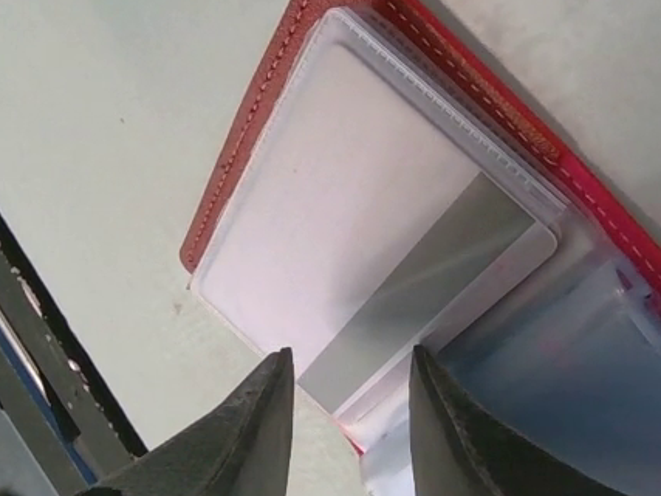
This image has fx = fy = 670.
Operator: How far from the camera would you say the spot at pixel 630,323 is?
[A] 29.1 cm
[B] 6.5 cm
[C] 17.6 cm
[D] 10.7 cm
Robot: [D] 10.7 cm
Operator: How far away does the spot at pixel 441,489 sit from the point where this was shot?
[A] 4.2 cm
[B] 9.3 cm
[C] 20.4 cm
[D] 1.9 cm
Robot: [B] 9.3 cm
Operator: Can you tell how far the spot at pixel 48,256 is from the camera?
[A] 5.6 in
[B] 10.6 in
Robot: [B] 10.6 in
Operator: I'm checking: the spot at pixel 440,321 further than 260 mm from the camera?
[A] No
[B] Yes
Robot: [A] No
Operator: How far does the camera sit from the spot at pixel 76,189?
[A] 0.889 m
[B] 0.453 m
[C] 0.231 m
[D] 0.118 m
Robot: [C] 0.231 m
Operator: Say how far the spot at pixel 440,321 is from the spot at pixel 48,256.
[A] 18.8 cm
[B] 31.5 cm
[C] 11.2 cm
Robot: [A] 18.8 cm
